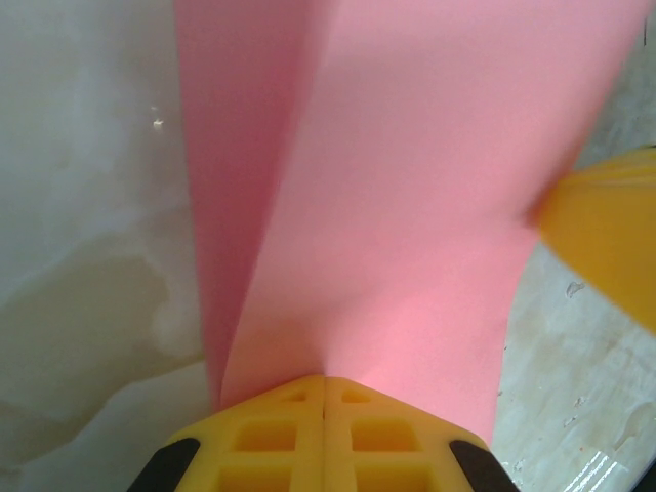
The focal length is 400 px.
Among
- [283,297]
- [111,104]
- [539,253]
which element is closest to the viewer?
[111,104]

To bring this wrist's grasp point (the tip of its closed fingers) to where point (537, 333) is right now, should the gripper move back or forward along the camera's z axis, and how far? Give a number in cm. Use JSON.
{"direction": "forward", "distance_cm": 5.1}

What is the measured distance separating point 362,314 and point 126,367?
4.9cm

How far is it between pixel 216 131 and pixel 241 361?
0.043m

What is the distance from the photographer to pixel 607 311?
0.175 metres

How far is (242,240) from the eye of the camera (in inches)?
2.82

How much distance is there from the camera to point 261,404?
76mm

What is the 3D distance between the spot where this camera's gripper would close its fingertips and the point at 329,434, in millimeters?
29

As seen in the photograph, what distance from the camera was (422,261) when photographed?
0.324ft

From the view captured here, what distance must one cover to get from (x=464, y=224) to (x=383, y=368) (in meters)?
0.042

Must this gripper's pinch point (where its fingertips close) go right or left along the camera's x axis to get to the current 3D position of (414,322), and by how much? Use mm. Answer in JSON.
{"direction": "right", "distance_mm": 23}

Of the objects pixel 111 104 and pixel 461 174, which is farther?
pixel 461 174

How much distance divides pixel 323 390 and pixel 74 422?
4.4cm

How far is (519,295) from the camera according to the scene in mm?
130

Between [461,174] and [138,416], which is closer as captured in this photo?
[138,416]

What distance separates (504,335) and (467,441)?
7.8cm

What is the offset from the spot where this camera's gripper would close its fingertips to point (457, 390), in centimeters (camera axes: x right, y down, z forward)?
(4.1, 0.9, 3.1)

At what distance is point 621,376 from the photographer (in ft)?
0.685

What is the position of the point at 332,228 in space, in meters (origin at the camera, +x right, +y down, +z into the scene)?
(0.002, -0.004, 0.081)

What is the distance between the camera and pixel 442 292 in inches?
4.19

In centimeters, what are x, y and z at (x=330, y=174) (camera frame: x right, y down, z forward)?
(0.2, -1.4, 7.8)

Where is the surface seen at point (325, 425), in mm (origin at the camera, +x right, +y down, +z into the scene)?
(1, 30, 68)

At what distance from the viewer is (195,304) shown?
0.071 meters

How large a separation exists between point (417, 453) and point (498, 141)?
0.256ft

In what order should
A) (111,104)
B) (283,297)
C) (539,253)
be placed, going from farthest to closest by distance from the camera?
(539,253)
(283,297)
(111,104)

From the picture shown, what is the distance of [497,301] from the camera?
0.405ft

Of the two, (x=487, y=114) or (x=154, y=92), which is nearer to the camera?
(x=154, y=92)
